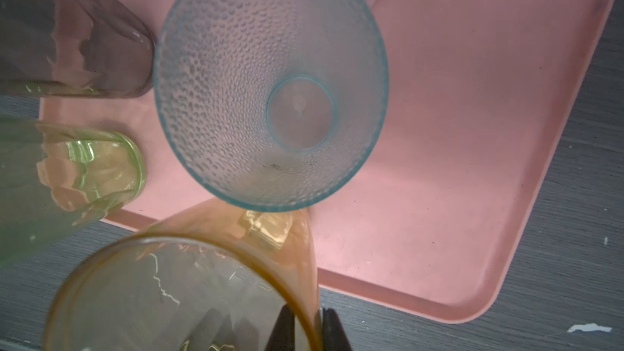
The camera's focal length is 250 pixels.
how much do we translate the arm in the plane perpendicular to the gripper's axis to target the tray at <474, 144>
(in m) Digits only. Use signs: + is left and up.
-0.126, 0.021

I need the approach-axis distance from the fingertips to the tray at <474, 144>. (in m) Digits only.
0.120

